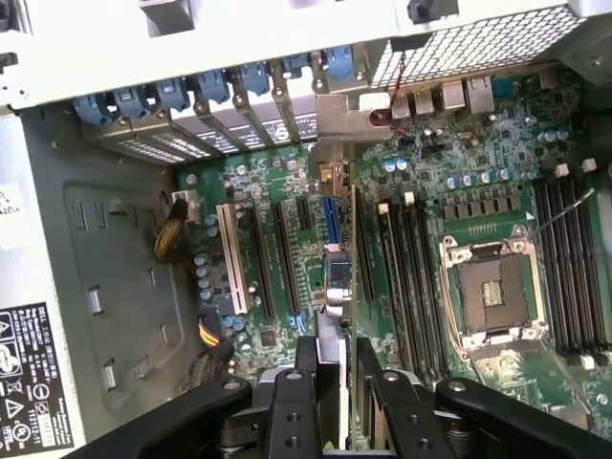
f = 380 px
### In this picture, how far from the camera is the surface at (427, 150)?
~286 millimetres.

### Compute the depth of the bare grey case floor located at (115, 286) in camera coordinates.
~205 millimetres.

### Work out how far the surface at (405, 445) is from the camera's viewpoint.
~73 millimetres.

